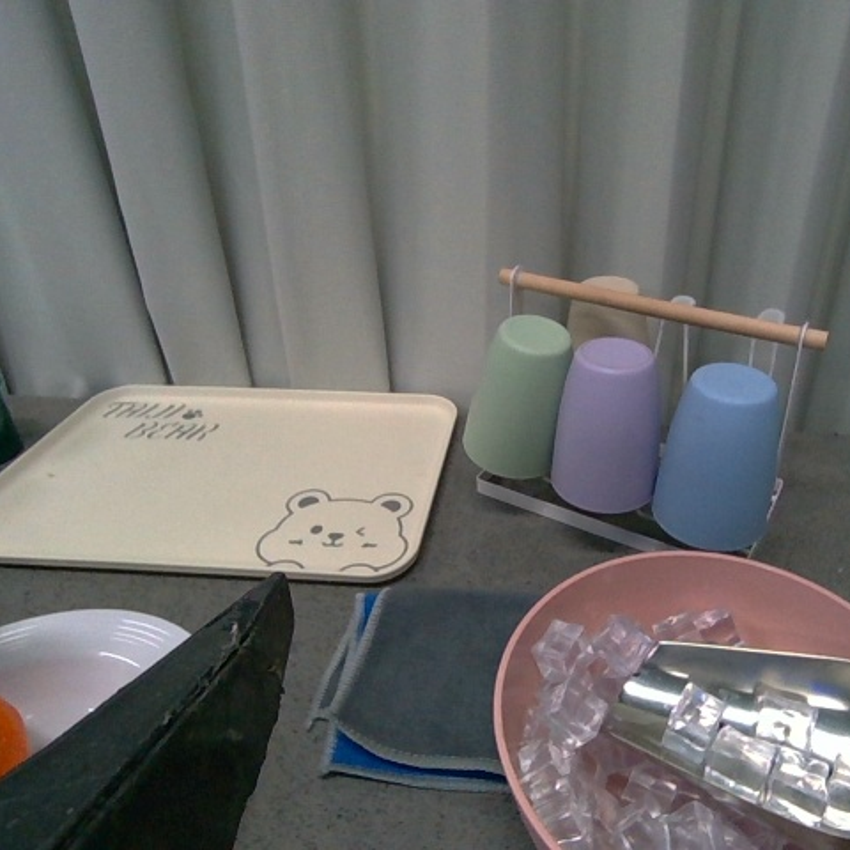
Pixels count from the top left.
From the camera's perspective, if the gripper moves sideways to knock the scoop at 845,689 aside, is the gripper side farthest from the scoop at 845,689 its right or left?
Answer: Left
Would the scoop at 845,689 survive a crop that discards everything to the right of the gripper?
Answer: No
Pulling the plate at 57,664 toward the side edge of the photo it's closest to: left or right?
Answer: Left
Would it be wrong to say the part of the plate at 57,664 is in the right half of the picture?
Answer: Yes
